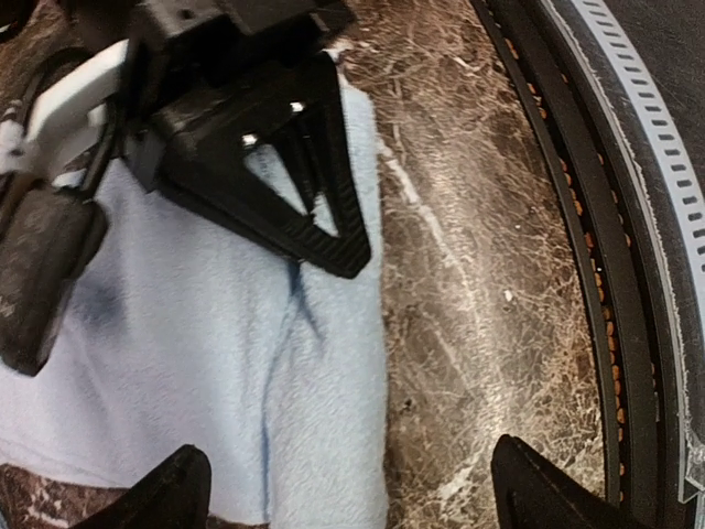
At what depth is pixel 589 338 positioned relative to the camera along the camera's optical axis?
157 millimetres

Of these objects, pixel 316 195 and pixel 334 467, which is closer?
pixel 334 467

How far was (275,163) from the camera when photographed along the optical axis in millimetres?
146

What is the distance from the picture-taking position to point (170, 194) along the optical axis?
0.12 m

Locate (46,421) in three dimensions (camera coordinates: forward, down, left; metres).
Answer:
(0.143, 0.081, 0.154)

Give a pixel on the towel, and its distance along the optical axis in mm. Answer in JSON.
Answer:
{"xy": [220, 364], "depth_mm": 143}

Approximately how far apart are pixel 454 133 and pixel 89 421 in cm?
23.3

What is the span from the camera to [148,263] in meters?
0.15

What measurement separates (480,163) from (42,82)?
182 millimetres

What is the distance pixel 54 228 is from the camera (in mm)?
75

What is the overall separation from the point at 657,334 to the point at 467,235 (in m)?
0.13

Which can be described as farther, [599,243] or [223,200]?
[599,243]

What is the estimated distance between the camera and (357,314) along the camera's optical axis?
0.13 metres

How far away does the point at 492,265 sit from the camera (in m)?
0.17

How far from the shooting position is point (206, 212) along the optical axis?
0.419ft

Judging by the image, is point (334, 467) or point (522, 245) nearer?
point (334, 467)

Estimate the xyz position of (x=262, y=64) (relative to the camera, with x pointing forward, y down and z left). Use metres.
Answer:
(0.101, -0.060, 0.024)

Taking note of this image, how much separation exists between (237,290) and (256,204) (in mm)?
51
